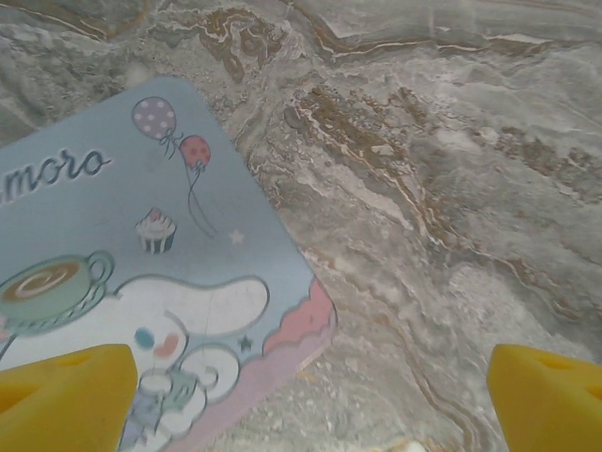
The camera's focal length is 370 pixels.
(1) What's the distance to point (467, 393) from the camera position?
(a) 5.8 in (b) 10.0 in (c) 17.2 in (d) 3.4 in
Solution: (b) 10.0 in
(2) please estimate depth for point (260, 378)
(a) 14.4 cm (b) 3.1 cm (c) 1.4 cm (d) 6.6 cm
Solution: (a) 14.4 cm
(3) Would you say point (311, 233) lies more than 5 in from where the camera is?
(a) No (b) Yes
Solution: (b) Yes
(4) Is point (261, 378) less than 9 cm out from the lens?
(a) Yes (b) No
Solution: (b) No
